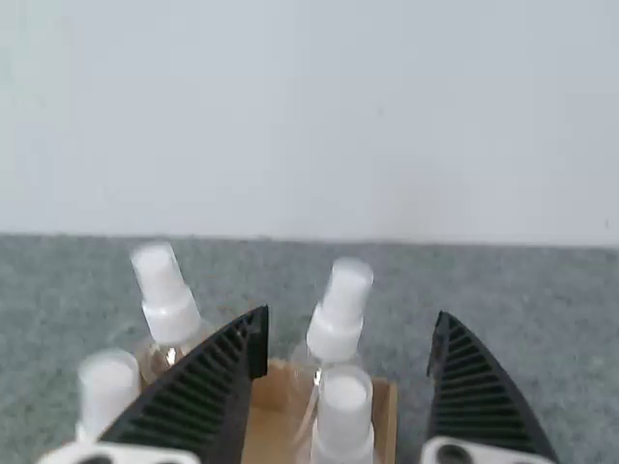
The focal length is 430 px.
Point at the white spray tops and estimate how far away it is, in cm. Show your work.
Position in the image: (341, 303)
Opposite edges: (316, 305), (362, 317)
Span in the image = sqrt((362 - 316)^2 + (317 - 305)^2) = 48 px
Actual span ≈ 2.1 cm
Depth = focal length * actual span / span in the image = 430 * 2.1 / 48 = 18.8 cm
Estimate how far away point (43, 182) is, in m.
0.40
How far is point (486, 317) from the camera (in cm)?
36.0
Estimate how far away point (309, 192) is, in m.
0.41
